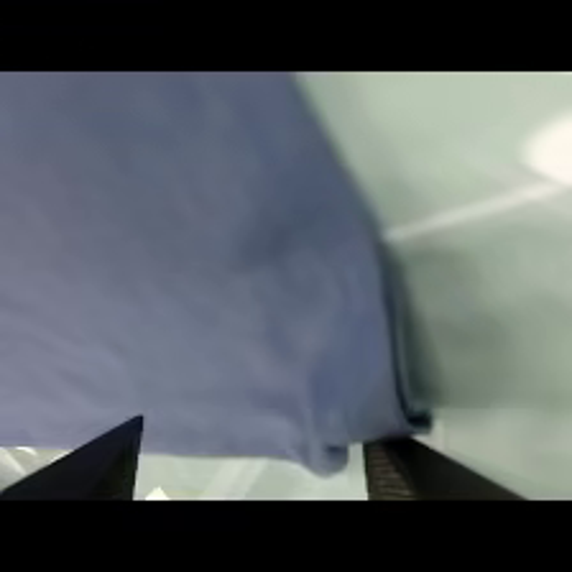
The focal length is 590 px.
Prompt: What is the distance between point (386, 121) and point (404, 103), measured point to point? Measure in millimeters.
Response: Point (404, 103) lies at a distance from point (386, 121) of about 6 mm.

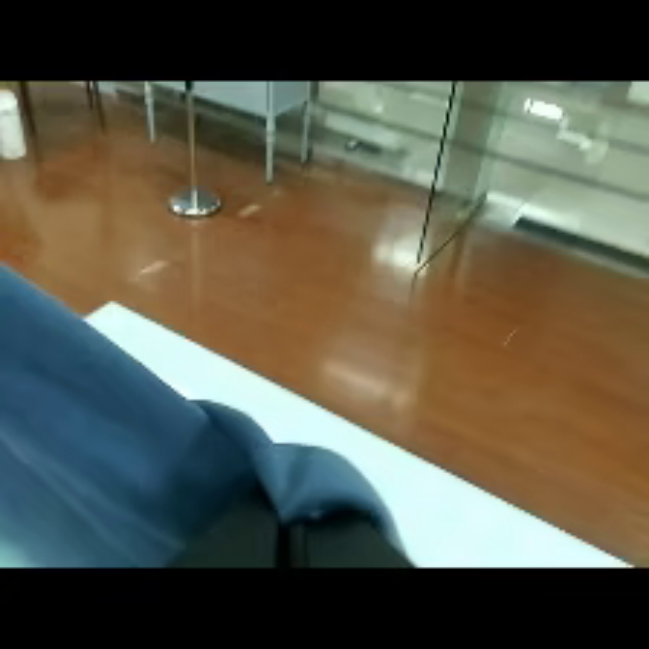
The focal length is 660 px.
Prompt: What is the distance between point (323, 549) and point (221, 534), measured point to point? Measure in millimeters.
Response: Point (221, 534) lies at a distance from point (323, 549) of about 23 mm.

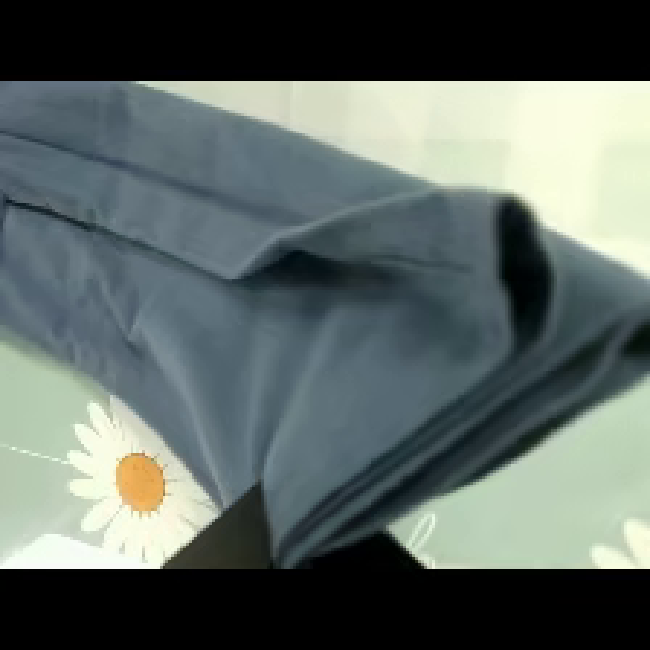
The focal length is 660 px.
Prompt: What is the distance between point (71, 416) and point (491, 175), measured point to point? Measure in millimeters.
Response: Point (491, 175) lies at a distance from point (71, 416) of about 301 mm.

